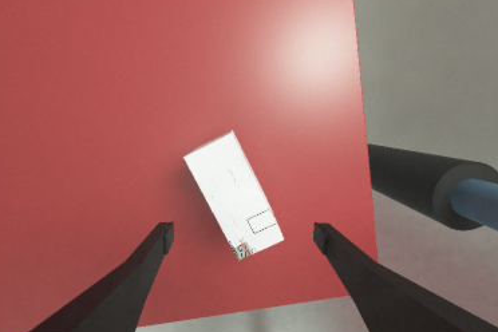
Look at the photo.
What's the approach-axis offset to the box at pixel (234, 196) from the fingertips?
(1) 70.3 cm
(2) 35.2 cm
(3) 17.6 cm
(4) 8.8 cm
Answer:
4
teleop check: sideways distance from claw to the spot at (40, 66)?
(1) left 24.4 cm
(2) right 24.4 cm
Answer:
1
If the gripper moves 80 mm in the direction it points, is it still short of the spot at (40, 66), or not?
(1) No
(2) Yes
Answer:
2
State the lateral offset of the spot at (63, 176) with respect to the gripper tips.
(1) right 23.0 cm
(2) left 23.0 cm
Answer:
2
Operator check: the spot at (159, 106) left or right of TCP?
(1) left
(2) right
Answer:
1
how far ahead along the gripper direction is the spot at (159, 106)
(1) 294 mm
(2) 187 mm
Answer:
2
